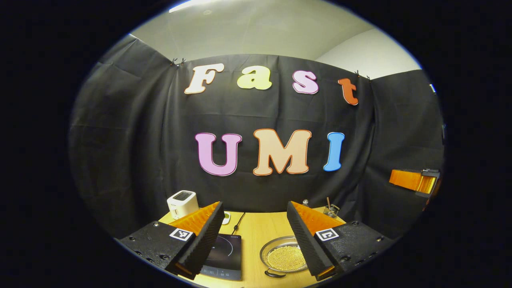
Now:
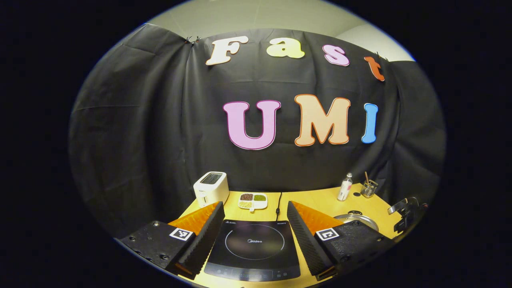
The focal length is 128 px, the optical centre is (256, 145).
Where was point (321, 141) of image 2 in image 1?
[279, 171]
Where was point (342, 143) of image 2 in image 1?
[301, 173]
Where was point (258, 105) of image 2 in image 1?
[223, 137]
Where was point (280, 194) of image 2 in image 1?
[243, 214]
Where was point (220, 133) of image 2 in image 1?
[192, 158]
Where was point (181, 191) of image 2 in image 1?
[159, 203]
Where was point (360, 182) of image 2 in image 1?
[324, 206]
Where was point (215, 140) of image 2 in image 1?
[187, 164]
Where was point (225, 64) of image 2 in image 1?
[199, 94]
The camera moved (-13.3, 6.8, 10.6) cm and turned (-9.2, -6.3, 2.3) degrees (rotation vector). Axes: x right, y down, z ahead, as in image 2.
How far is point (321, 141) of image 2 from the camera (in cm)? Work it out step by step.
Match in image 1: (279, 171)
Lens distortion: too large to triangulate
Depth by eye ≈ 62.8 cm
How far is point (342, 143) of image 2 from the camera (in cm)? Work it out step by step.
Match in image 1: (301, 173)
Lens distortion: too large to triangulate
Depth by eye ≈ 62.0 cm
